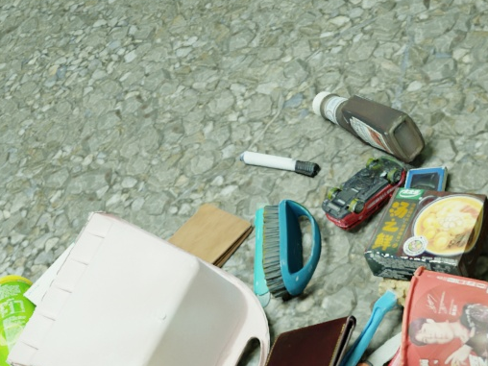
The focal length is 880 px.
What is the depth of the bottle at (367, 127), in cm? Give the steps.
Opposite edges: (317, 94), (424, 147)
True size: about 15.9 cm
Size in pixels = sqrt((424 - 317)^2 + (147 - 94)^2) = 119 px
Distance from the camera = focal length * true size / size in pixels = 880 * 15.9 / 119 = 117.6 cm
